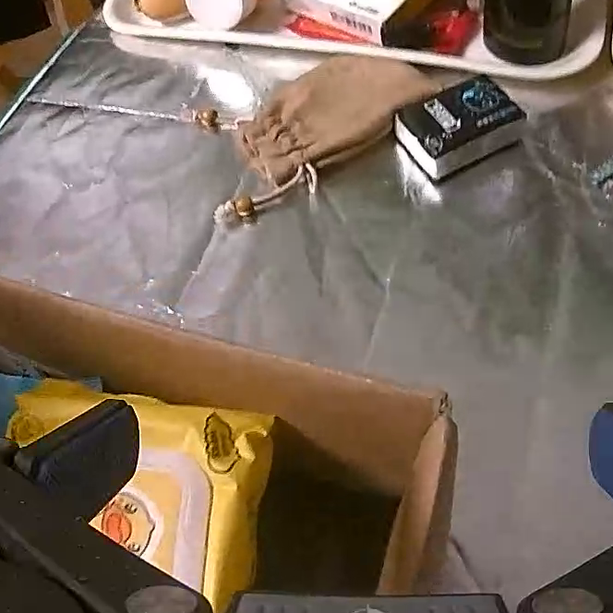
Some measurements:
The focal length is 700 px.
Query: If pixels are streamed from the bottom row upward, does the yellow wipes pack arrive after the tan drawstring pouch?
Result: no
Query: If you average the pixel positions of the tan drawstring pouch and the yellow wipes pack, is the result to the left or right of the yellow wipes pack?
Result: right
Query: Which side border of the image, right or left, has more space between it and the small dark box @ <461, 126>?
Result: left
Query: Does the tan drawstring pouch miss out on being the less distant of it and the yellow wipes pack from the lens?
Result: yes
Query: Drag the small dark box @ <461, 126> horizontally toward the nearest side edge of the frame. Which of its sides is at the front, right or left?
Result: right
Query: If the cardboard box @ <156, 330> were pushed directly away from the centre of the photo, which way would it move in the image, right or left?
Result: left
